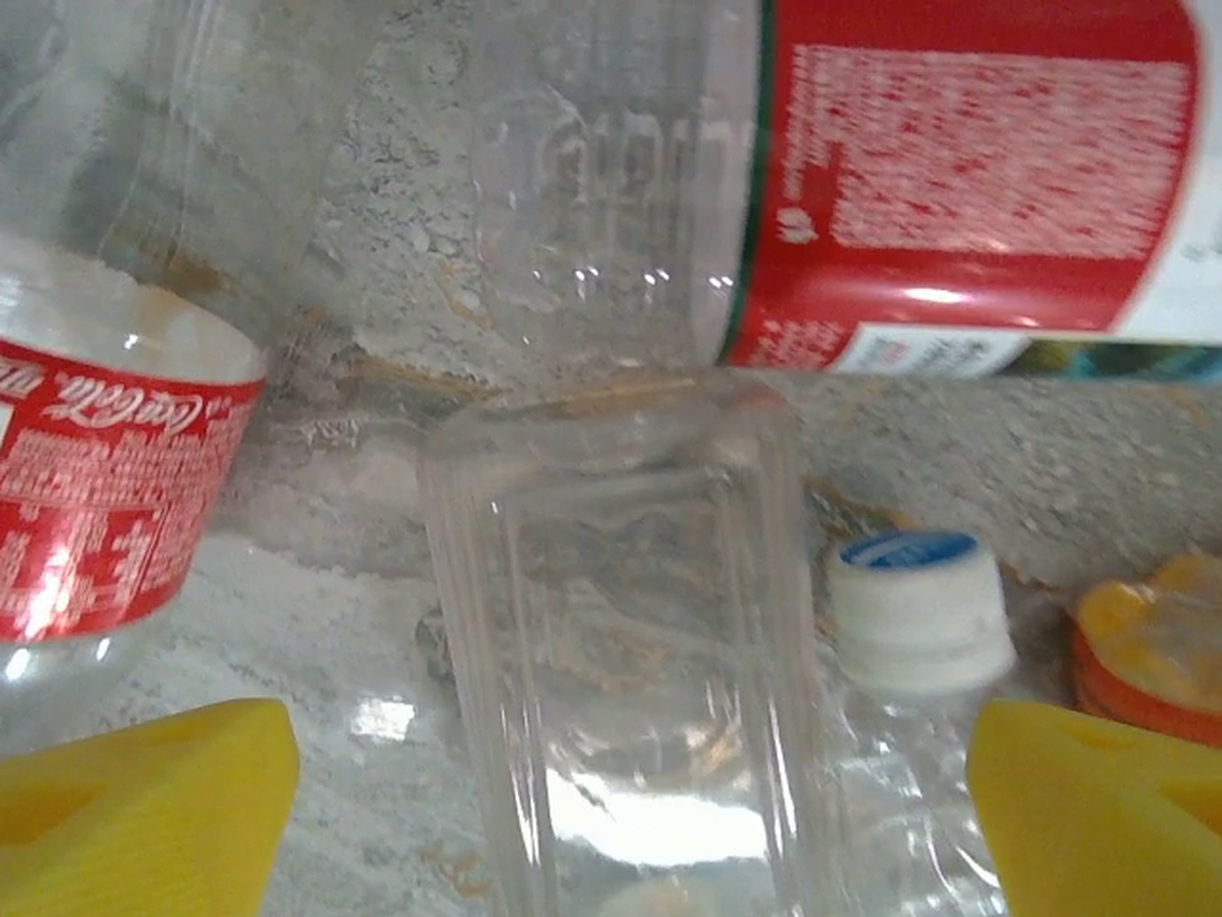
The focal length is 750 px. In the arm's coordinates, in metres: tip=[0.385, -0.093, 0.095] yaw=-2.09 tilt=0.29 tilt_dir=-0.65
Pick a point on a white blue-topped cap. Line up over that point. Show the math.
White blue-topped cap: pixel (917, 602)
Spot straight below the gripper: (618, 568)
Gap right in the image: about 0.051 m
Gap up in the image: about 0.005 m, after correcting for the viewing angle (in raw pixels, the point is below the landing spot)
Image right, in the arm's axes = (cos(yaw), sin(yaw)) = (cos(-2.09), sin(-2.09)) = (-0.496, -0.868)
Image up, in the arm's axes = (-sin(yaw), cos(yaw)) = (0.868, -0.496)
Move = gap right * image right + gap up * image up = 0.051 * (-0.496, -0.868) + 0.005 * (0.868, -0.496) = (-0.021, -0.047) m
Goal = tip + move = (0.385, -0.093) + (-0.021, -0.047) = (0.364, -0.140) m
Distance to move = sqrt((-0.021)^2 + (-0.047)^2) = 0.051 m
Lined up before the move (within 0.02 m)? 0.051 >= 0.02, so no
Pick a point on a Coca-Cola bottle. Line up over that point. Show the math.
Coca-Cola bottle: pixel (96, 478)
Spot straight below the gripper: (618, 568)
Gap right in the image: about -0.077 m
Gap up in the image: about 0.031 m
Image right, in the arm's axes = (cos(yaw), sin(yaw)) = (cos(-2.09), sin(-2.09)) = (-0.496, -0.868)
Image up, in the arm's axes = (-sin(yaw), cos(yaw)) = (0.868, -0.496)
Move = gap right * image right + gap up * image up = -0.077 * (-0.496, -0.868) + 0.031 * (0.868, -0.496) = (0.065, 0.051) m
Goal = tip + move = (0.385, -0.093) + (0.065, 0.051) = (0.450, -0.042) m
Distance to move = sqrt(0.065^2 + 0.051^2) = 0.083 m
Lined up before the move (within 0.02 m)? 0.083 >= 0.02, so no
